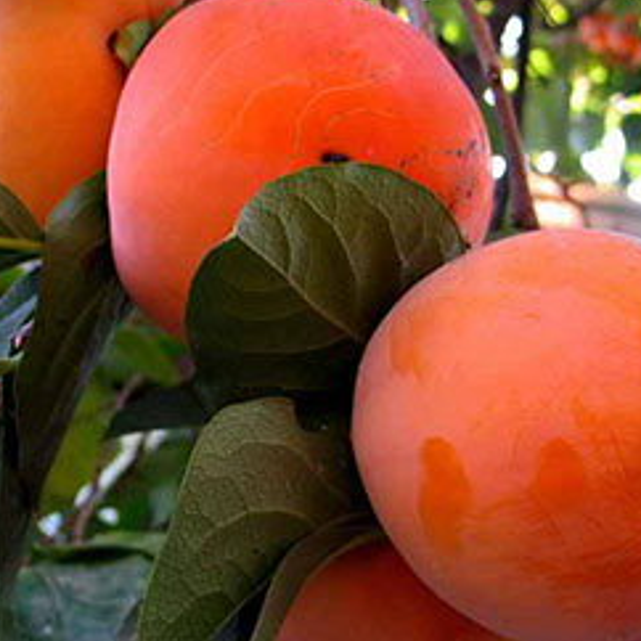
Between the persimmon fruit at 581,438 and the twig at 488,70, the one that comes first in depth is the persimmon fruit.
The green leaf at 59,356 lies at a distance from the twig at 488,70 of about 0.10 metres.
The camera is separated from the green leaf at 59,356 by 0.39 metres.
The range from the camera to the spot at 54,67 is 0.39 metres.
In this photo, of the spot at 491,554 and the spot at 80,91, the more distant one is the spot at 80,91.
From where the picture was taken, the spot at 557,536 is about 0.32 metres away.
